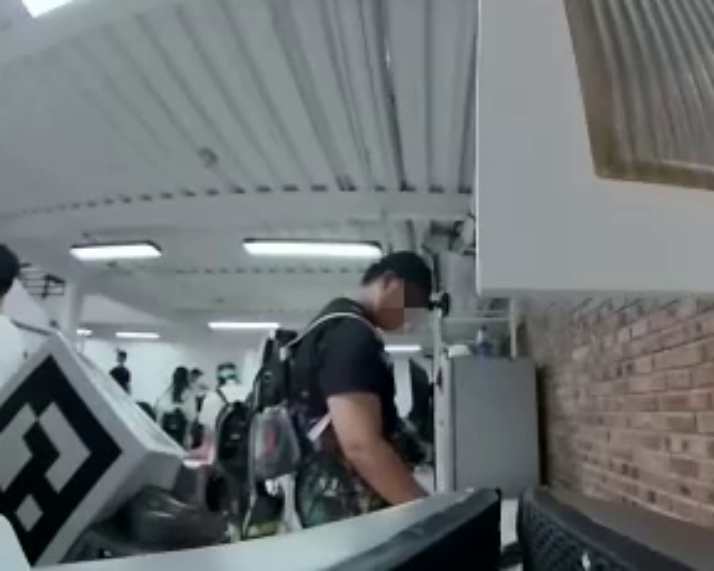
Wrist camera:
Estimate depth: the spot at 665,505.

0.69 m, roughly.

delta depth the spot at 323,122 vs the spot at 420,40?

Estimated 0.73 m.

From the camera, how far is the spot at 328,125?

About 2.44 m.

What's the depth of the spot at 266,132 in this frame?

Around 2.60 m.

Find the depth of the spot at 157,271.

Roughly 4.96 m from the viewpoint.

